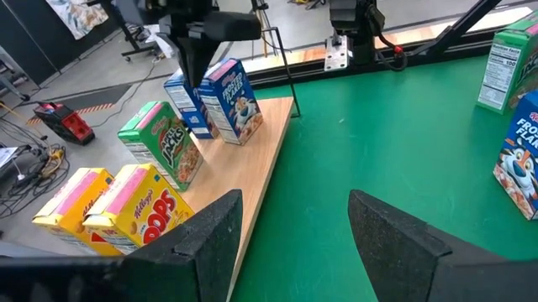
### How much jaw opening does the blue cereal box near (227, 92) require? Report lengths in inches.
3.2 inches

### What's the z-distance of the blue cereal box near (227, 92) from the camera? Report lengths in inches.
16.4 inches

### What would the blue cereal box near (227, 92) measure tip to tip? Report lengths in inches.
5.0 inches

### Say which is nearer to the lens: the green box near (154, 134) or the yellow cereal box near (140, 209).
the yellow cereal box

